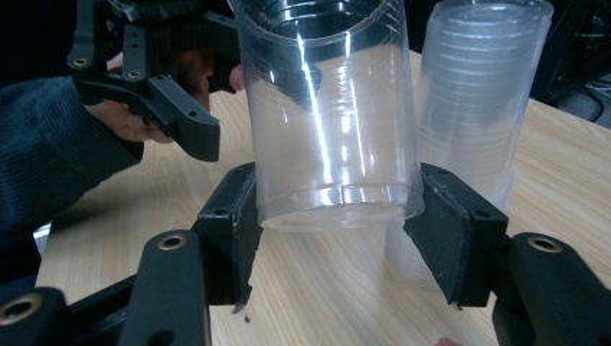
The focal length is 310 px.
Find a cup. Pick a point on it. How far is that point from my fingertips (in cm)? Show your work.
Where the fingertips would meet: at (329, 196), depth: about 11.2 cm
Cup: at (324, 52), depth: about 7.9 cm
Ahead = object depth - fingertip depth = 7.9 - 11.2 = -3.3 cm
Right of the fingertips: about -0.4 cm
Down from the fingertips: about -3.9 cm
Total distance = sqrt(ahead^2 + right^2 + down^2) = sqrt((-3.3)^2 + (-0.4)^2 + (-3.9)^2) = 5.1 cm
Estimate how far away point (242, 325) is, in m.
0.23
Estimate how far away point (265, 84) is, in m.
0.08
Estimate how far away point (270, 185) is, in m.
0.08
